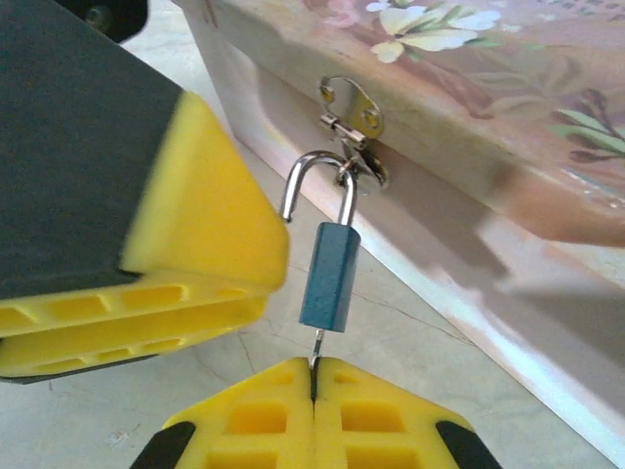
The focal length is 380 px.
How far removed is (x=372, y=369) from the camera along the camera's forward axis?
130mm

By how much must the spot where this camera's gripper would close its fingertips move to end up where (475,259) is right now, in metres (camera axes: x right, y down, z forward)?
(0.040, -0.029, 0.002)

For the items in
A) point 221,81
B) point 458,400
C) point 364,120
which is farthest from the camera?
point 221,81

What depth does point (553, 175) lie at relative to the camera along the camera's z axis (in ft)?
0.201

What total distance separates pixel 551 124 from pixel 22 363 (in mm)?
115

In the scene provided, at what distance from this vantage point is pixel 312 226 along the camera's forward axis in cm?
16.9

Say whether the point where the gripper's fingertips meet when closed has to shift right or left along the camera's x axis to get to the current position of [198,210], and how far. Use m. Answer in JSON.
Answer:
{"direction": "left", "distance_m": 0.019}

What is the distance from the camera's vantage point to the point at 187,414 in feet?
0.219

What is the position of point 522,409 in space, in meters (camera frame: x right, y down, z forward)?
(0.066, 0.053, 0.116)

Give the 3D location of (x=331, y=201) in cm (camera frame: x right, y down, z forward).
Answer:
(1.0, -1.4, 15.6)

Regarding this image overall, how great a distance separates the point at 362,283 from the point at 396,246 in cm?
2.7

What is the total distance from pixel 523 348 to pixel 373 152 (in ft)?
0.223

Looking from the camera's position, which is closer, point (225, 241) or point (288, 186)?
point (225, 241)

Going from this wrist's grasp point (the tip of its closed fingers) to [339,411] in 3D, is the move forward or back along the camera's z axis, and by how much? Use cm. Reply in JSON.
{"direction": "back", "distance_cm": 2.4}

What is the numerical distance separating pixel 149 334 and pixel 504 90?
0.304 feet

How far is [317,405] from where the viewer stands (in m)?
0.069

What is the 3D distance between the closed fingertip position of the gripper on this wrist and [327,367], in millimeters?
11

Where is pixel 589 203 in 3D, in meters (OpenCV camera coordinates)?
(0.043, -0.005, 0.059)

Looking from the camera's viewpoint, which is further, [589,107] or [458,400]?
[458,400]

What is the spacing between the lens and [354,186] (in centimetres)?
10.1

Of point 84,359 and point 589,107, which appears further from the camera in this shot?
point 84,359

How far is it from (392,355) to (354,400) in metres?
0.064

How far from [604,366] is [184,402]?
124 mm

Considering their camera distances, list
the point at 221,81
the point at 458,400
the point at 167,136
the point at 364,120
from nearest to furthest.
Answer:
the point at 167,136, the point at 364,120, the point at 458,400, the point at 221,81

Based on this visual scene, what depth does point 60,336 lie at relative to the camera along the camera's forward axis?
8.3 cm

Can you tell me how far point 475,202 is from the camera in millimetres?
80

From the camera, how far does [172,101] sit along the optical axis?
0.214 feet
